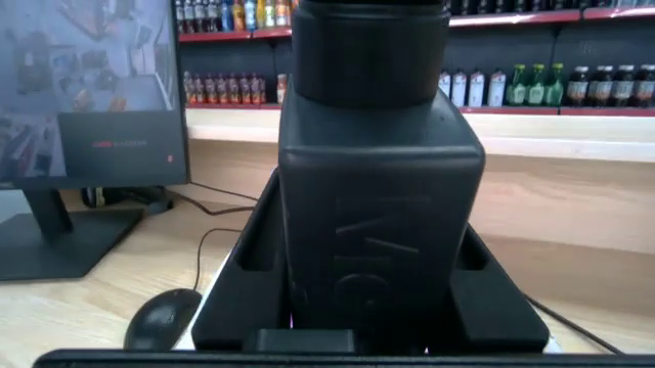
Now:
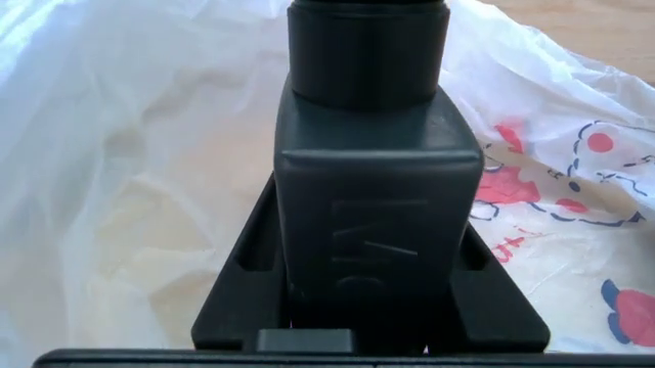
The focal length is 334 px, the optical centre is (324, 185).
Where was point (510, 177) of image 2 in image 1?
hidden
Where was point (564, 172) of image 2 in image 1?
hidden
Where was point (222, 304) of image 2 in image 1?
on the gripper
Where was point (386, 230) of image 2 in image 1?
on the gripper
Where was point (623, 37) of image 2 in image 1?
[545, 214]
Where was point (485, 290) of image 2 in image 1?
on the gripper
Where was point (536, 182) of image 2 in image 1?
hidden
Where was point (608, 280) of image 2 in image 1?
out of view
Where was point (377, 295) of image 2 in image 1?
on the gripper
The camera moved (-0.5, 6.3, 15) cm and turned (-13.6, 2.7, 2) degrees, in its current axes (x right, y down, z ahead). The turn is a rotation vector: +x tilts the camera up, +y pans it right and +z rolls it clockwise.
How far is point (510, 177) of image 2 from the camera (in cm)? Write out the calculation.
Same point in image 1: hidden, so can't triangulate
Depth by eye ~ 20.6 cm
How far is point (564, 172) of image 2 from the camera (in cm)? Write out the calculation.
Same point in image 1: hidden, so can't triangulate
Depth by eye ~ 18.7 cm
